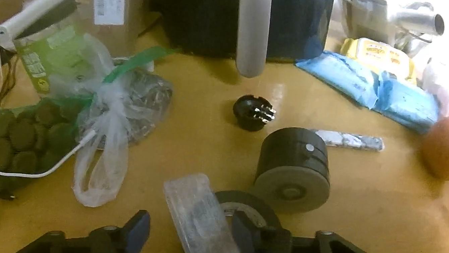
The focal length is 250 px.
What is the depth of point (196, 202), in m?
0.18
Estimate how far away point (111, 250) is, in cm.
8.1
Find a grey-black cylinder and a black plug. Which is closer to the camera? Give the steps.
Grey-black cylinder: pixel (292, 170), depth: about 15.4 cm
Black plug: pixel (252, 112), depth: about 23.5 cm
Compare the depths: 15.4 < 23.5
Answer: grey-black cylinder
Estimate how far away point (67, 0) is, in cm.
24.2
